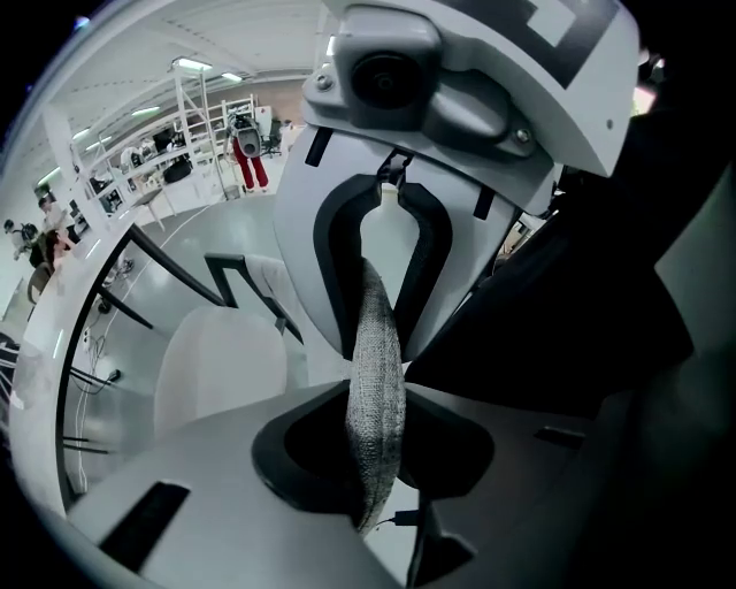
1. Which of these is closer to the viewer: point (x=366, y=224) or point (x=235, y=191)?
point (x=366, y=224)
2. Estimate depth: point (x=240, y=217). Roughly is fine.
approximately 1.5 m
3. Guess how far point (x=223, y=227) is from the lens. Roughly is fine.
approximately 1.4 m
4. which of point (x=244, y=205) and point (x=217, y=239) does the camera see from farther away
point (x=244, y=205)
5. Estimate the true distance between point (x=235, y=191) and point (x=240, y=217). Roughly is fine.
approximately 1.1 m
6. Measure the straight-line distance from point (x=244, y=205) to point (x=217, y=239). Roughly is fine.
approximately 0.7 m
